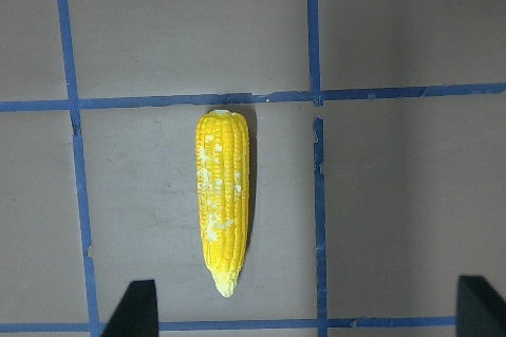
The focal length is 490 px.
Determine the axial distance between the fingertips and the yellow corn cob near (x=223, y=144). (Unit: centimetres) 27.5
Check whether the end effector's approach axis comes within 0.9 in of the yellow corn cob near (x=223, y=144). No
